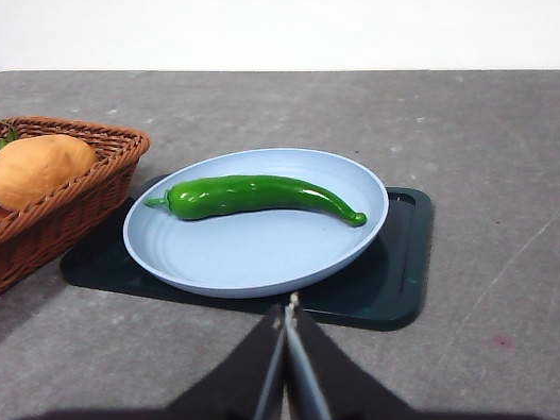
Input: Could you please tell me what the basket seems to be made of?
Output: It seems to be made of woven wicker or a wicker-like material.
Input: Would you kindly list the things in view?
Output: Pepper, plate, dark tray, basket with an orange-yellow item, gripper
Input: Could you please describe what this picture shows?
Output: A green pepper lies on a light blue plate set on a dark tray, with a brown basket holding an orange-yellow item to the left on a grey surface.
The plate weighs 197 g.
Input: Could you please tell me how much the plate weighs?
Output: 197 g
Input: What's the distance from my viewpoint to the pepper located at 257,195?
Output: Roughly 15.4 in
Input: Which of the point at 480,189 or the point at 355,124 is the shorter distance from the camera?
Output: The point at 480,189
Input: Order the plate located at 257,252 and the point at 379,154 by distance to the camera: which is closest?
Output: The plate located at 257,252
